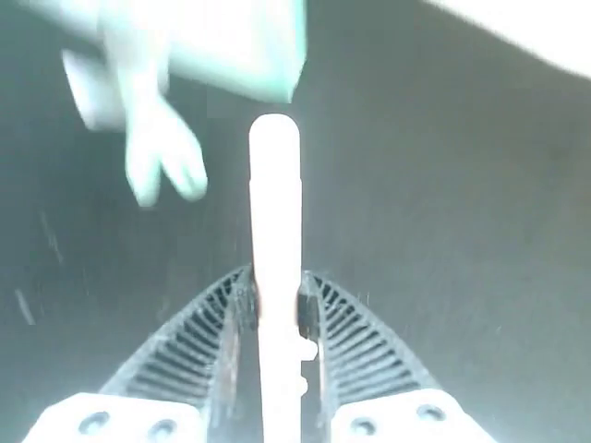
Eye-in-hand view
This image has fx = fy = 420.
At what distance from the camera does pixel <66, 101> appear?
approx. 27 cm

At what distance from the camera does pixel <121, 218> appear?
approx. 26 cm

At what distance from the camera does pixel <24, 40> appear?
approx. 27 cm

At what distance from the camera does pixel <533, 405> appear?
approx. 27 cm

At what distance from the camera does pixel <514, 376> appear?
approx. 28 cm

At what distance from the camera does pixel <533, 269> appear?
approx. 30 cm

